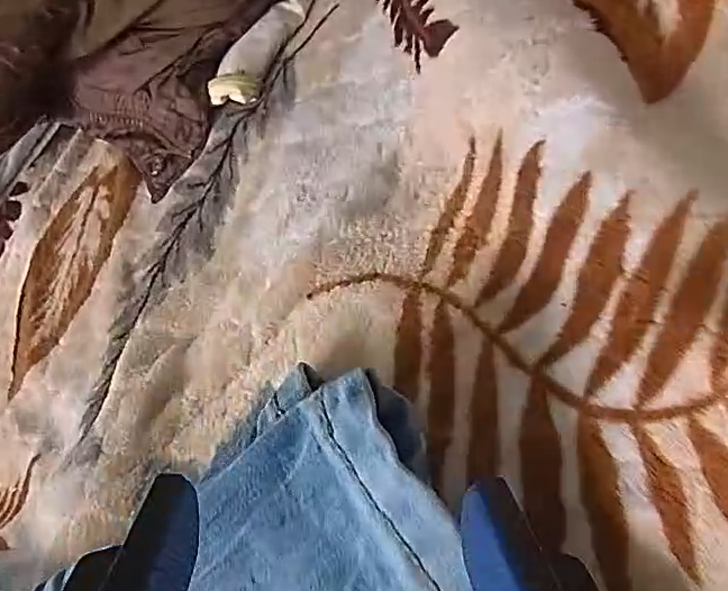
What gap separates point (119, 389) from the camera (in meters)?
0.29

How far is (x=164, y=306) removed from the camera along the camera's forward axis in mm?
309

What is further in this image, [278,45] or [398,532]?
[278,45]

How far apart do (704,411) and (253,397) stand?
161 mm

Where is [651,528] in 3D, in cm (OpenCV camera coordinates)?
(6.9, 5.5, 14.9)

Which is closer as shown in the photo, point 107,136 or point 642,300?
point 642,300

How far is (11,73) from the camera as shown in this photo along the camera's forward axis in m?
0.34

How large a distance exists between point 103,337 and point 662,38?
0.29 meters

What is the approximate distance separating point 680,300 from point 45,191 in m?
0.43

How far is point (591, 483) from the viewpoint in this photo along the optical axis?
0.534ft

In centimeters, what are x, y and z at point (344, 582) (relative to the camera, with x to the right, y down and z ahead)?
(-0.4, 7.2, 16.4)

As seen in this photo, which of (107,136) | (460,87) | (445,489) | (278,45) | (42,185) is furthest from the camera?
(42,185)

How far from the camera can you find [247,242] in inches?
11.66

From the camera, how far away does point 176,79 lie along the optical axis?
348 millimetres

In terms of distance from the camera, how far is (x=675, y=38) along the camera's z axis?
0.21 meters

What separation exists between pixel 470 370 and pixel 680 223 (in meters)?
0.07

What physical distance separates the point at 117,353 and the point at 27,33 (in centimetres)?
18.3

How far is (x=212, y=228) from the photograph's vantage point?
0.33 meters

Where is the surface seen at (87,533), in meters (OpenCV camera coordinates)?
(-0.110, 0.095, 0.250)

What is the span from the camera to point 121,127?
0.40m

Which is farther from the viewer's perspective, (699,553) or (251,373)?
(251,373)

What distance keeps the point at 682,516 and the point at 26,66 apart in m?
0.38

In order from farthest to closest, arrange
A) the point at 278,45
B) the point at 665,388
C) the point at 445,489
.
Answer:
the point at 278,45 → the point at 445,489 → the point at 665,388
